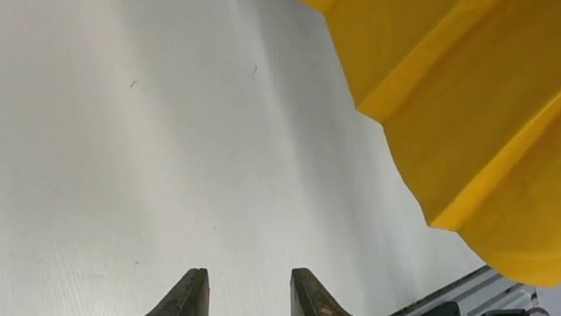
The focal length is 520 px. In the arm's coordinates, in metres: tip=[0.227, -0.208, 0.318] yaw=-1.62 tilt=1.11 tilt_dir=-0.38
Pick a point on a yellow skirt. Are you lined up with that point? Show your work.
Yellow skirt: at (544, 44)
Where the gripper would land, going straight down: (35, 281)
Error right in the image ~ 0.176 m
Error up in the image ~ 0.117 m
Image right, in the arm's axes = (cos(yaw), sin(yaw)) = (cos(-1.62), sin(-1.62)) = (-0.049, -0.999)
Image up, in the arm's axes = (-sin(yaw), cos(yaw)) = (0.999, -0.049)
Move = error right * image right + error up * image up = 0.176 * (-0.049, -0.999) + 0.117 * (0.999, -0.049) = (0.108, -0.182) m
New position = tip + move = (0.227, -0.208) + (0.108, -0.182) = (0.335, -0.390) m
Distance to move = sqrt(0.108**2 + (-0.182)**2) = 0.212 m
Lined up (within 0.02 m)? 0.212 >= 0.02, so no
